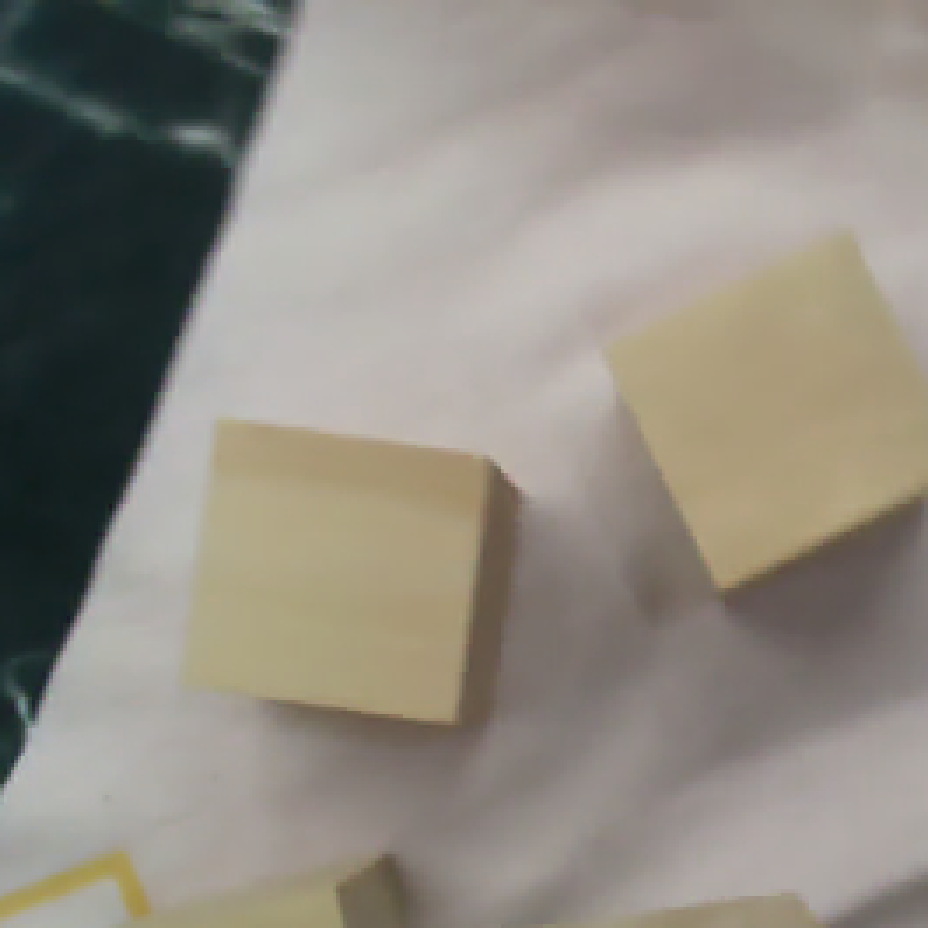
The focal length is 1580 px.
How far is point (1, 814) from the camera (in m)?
0.397
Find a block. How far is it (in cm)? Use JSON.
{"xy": [775, 383], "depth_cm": 34.0}
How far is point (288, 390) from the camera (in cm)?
39.9
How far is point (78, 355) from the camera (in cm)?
40.1
